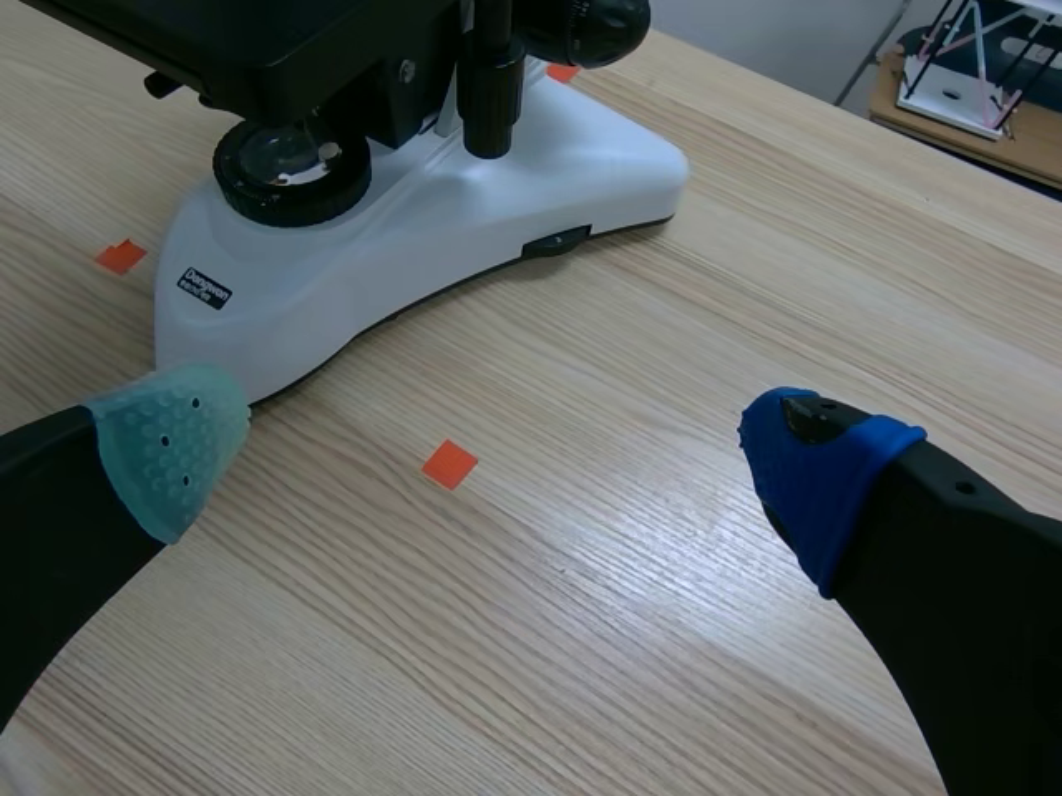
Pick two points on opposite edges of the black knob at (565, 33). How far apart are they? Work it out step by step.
Real size ≈ 5.1 cm
Edges: (520, 33), (646, 33)
Size in the image = 646 − 520 = 126 px
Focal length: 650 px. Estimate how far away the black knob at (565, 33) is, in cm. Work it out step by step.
Depth = focal length × real size ÷ size in the image = 650 × 5.1 ÷ 126 = 26.3 cm
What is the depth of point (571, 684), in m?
0.263
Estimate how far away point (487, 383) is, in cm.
32.9
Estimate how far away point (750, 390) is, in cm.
34.5
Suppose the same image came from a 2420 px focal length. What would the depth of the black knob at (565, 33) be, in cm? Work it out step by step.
Depth = focal length × real size ÷ size in the image = 2420 × 5.1 ÷ 126 = 98.0 cm
